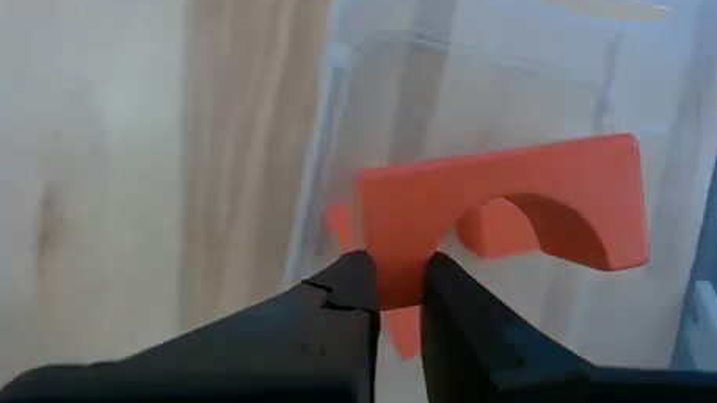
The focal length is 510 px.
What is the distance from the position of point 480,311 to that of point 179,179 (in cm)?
17.4

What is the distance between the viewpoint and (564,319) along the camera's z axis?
251 millimetres

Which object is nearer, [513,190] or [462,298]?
[462,298]

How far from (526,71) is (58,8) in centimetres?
20.3

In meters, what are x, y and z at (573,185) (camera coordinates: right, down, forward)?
(0.045, -0.003, 0.109)

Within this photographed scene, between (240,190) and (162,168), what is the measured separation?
0.115 feet

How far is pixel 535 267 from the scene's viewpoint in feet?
0.808

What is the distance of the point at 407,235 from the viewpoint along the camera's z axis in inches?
4.08

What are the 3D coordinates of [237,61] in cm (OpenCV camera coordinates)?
(-5.2, -6.0, 21.6)

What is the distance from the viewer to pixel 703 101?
9.63 inches

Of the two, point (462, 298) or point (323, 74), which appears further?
point (323, 74)

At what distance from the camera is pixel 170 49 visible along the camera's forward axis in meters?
0.212

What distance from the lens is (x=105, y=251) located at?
0.727ft

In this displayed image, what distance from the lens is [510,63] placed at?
0.230 meters

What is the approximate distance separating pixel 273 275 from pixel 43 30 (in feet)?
0.467

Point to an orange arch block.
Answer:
(512, 203)

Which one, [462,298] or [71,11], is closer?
[462,298]

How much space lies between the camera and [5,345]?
0.222m
